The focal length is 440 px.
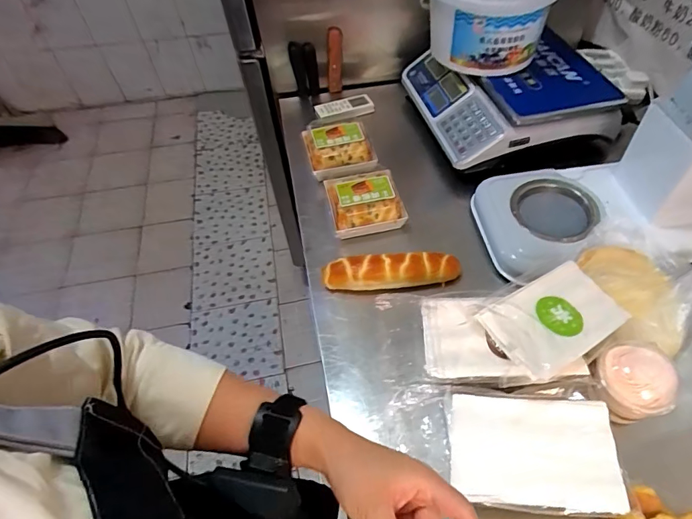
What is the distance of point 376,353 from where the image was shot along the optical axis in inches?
23.92

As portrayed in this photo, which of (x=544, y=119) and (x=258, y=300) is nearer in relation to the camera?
(x=544, y=119)

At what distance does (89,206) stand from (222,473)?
182.3 cm

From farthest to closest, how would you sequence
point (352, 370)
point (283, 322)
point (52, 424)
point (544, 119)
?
point (283, 322), point (544, 119), point (352, 370), point (52, 424)

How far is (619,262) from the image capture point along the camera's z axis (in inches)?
24.08

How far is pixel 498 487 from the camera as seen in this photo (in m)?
0.43

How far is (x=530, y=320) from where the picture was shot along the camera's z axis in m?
0.48

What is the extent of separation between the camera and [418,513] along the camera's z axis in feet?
1.07

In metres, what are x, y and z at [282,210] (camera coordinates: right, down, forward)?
(-0.179, -0.142, 1.306)

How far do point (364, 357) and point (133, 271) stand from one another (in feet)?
4.18

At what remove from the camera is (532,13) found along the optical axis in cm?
71.7

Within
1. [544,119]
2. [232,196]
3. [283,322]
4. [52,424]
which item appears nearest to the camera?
[52,424]

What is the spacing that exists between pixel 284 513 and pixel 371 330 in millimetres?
317

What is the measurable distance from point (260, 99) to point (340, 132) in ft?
1.01

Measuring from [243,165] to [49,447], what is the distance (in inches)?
72.65

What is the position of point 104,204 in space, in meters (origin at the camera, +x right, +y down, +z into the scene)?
(-0.963, -0.218, 1.893)

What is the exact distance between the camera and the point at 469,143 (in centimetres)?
77.6

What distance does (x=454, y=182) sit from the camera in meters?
0.83

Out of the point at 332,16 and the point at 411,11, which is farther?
the point at 332,16

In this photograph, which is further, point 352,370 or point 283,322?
point 283,322

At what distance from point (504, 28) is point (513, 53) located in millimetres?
56

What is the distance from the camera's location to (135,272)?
161.5cm

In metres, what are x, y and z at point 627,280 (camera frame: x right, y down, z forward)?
(0.409, 0.030, 0.604)
